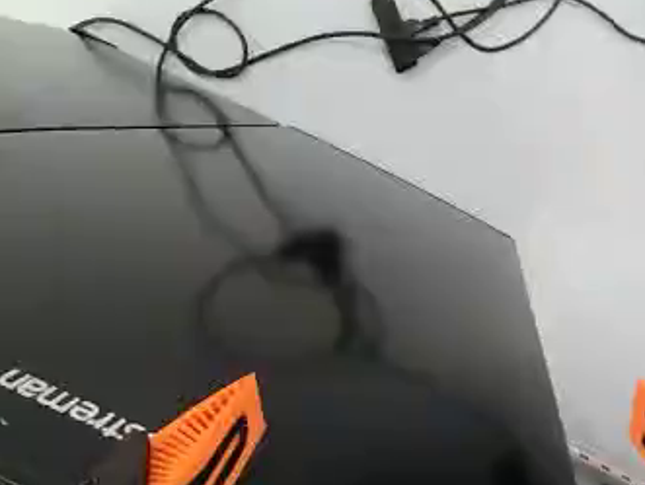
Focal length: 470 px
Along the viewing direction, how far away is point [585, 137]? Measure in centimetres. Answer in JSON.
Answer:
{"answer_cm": 77.3}
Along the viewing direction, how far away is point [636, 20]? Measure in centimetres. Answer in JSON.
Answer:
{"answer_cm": 71.0}
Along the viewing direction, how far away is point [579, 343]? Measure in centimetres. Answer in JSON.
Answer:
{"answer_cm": 84.8}
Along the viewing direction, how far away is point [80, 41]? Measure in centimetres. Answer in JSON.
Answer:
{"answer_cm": 92.1}
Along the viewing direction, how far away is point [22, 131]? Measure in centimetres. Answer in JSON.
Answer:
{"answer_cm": 44.8}
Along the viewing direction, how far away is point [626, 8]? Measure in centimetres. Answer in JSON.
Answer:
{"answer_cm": 71.1}
